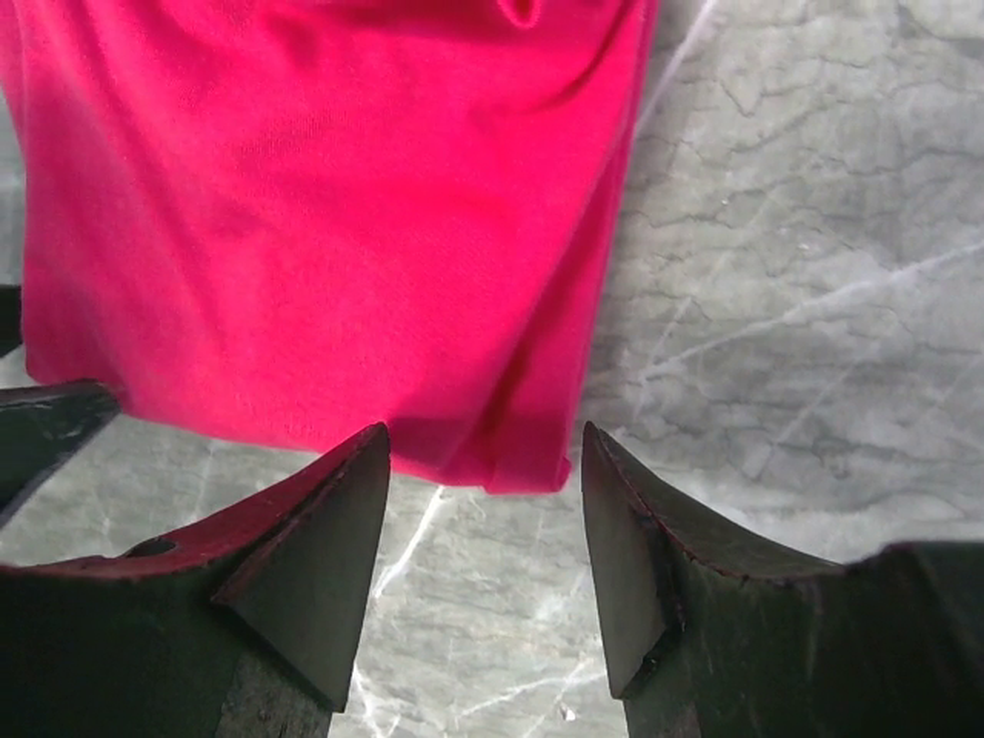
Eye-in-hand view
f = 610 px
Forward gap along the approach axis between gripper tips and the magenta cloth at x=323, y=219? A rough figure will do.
4 centimetres.
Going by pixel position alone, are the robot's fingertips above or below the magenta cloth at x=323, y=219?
The robot's fingertips appear below the magenta cloth at x=323, y=219 in the picture.
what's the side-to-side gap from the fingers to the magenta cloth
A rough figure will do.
Roughly 4 centimetres to the left for the magenta cloth.
